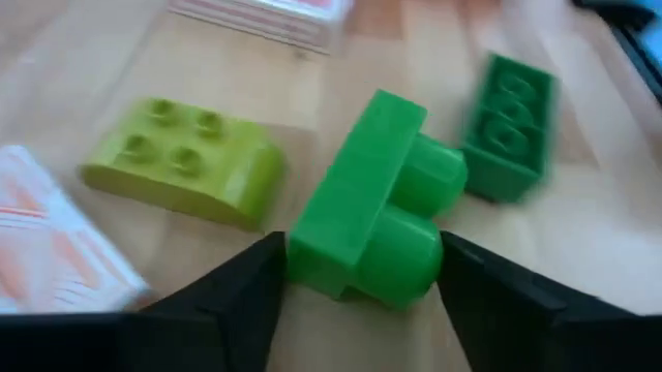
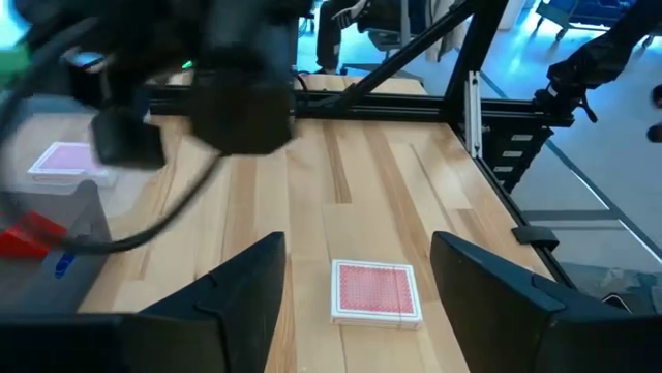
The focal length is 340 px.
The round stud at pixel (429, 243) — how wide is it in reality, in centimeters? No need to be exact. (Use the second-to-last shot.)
2
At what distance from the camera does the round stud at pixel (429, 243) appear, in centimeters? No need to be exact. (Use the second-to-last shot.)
9
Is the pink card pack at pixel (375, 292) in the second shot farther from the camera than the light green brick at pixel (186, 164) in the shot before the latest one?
yes
